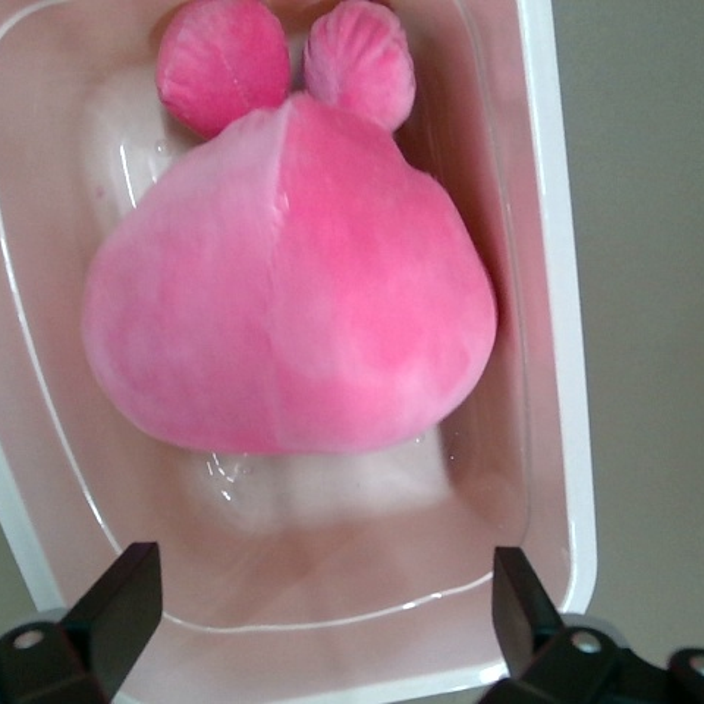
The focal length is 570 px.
> I need the approach-axis distance from the fingertips to the toy seen at <286, 294>. A rough figure will do.
0.05 m
> To reach the box seen at <561, 294>, how far do I go left or right, up or down, forward or back? A rough figure will do.
0.08 m to the right, 0.08 m up, 0.06 m forward
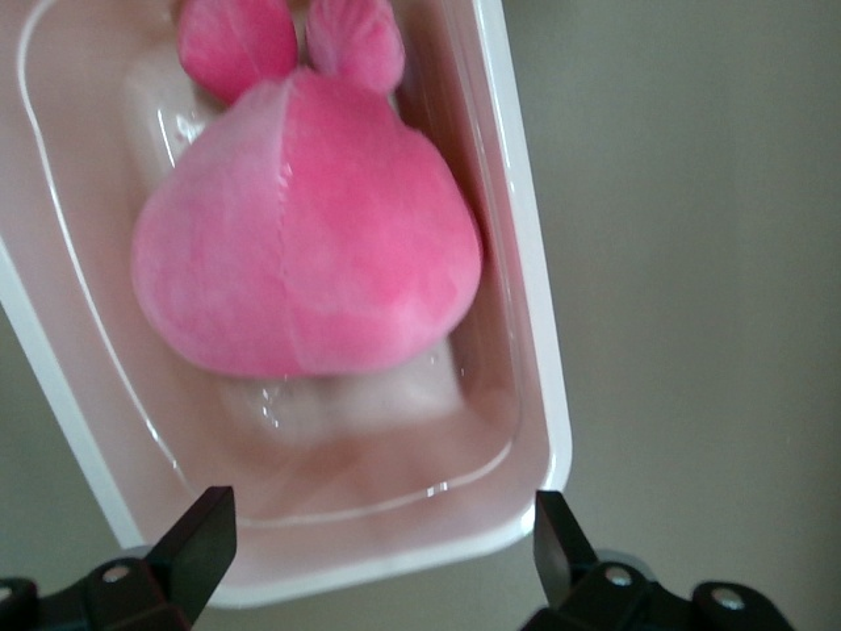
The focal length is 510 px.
> I need the approach-axis distance from the fingertips to the toy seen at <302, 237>. A rough figure will do.
0.07 m
> To reach the box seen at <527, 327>, how far do I go left or right, up or down, forward or back? A rough figure will do.
0.06 m to the right, 0.04 m up, 0.09 m forward
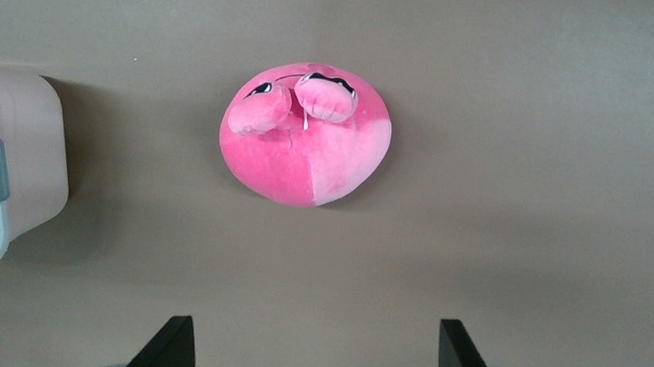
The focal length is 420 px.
> I need the approach-axis distance from the fingertips to the toy. A rough figure will do.
0.24 m
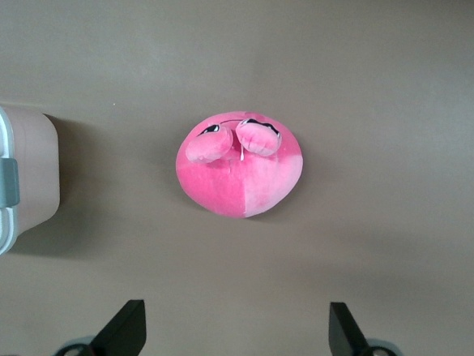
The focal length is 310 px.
> I need the approach-axis distance from the fingertips to the box seen at <28, 180>. A rough figure will do.
0.30 m
